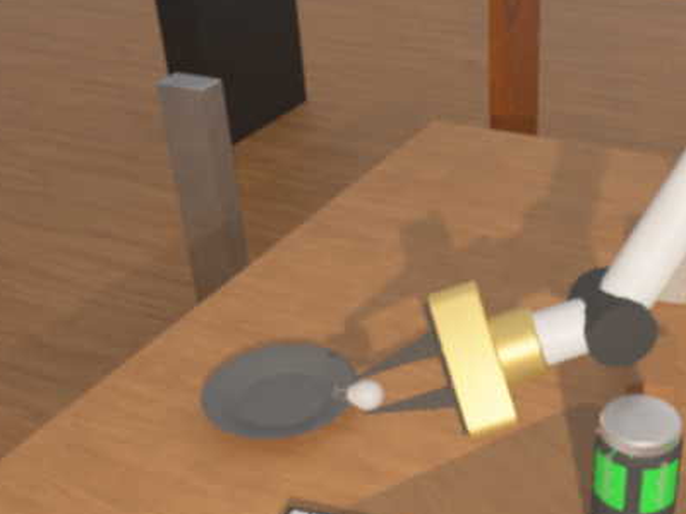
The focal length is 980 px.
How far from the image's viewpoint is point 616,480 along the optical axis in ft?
2.652

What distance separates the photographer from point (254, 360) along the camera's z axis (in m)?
1.181

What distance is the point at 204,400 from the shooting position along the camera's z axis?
1.116 metres

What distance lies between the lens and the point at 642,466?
789 millimetres

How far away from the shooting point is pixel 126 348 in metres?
2.465

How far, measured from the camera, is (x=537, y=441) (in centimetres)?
102.2

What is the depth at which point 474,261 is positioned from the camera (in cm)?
137.3
